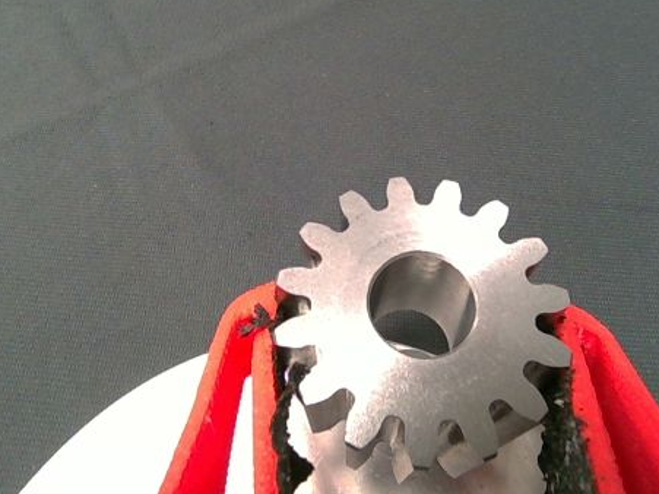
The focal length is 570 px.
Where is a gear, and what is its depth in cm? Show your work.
Location: (434, 262)
Opposite edges: (378, 211), (481, 462)
Span in pixels = √((481 - 378)² + (462 - 211)²) = 271 px
Real span ≈ 3.8 cm
Depth = focal length · real span / span in pixels = 570 · 3.8 / 271 = 8.0 cm
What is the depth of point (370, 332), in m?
0.08
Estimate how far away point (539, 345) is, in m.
0.08
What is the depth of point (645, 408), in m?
0.07
